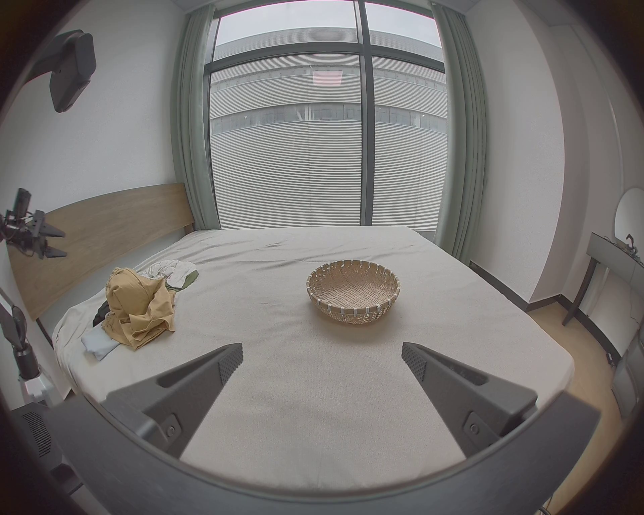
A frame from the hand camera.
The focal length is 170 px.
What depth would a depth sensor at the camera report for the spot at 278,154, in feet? 4.4
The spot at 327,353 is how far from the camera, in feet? 1.2
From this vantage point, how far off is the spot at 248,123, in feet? 4.0
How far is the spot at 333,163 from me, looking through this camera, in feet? 4.5
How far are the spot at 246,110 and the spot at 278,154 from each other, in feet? 1.7
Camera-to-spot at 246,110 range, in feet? 3.8
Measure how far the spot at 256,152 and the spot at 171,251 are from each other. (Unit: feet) 3.5
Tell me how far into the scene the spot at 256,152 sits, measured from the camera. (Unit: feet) 4.3
